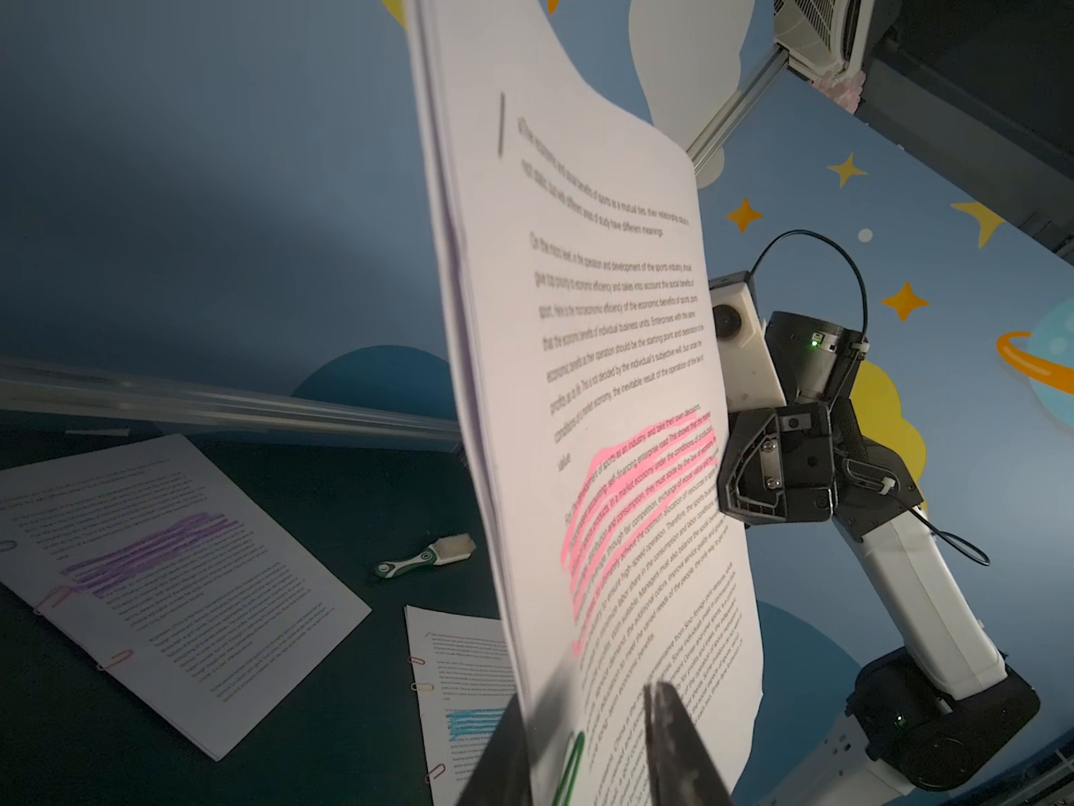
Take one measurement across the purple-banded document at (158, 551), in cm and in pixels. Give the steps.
True span ≈ 20.7 cm
Edges: (77, 645), (225, 475)
Span in pixels = √((225 − 77)² + (645 − 475)²) = 225 px
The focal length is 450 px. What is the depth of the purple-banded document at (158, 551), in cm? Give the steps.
Distance from the camera = focal length × true span / span in pixels = 450 × 20.7 / 225 = 41.4 cm
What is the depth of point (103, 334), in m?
0.411
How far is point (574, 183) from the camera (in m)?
0.113
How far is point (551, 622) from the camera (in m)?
0.096
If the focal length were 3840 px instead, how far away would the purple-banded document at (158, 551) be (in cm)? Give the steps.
Distance from the camera = focal length × true span / span in pixels = 3840 × 20.7 / 225 = 353.3 cm
